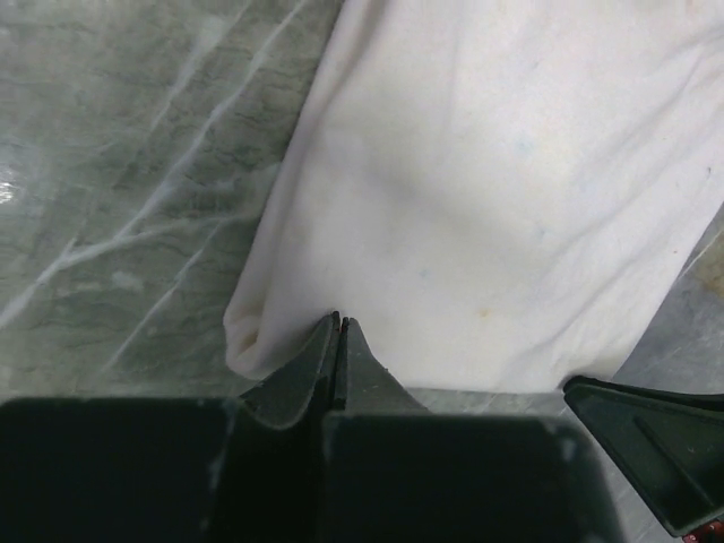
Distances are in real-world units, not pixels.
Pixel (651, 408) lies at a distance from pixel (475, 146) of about 174mm.
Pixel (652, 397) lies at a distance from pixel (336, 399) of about 228mm.
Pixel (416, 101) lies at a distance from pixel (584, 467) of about 130mm.
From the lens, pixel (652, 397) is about 236mm away.
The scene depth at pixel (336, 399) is 81mm.
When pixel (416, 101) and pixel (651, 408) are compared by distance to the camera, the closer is pixel (416, 101).
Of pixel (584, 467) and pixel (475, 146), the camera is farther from pixel (475, 146).
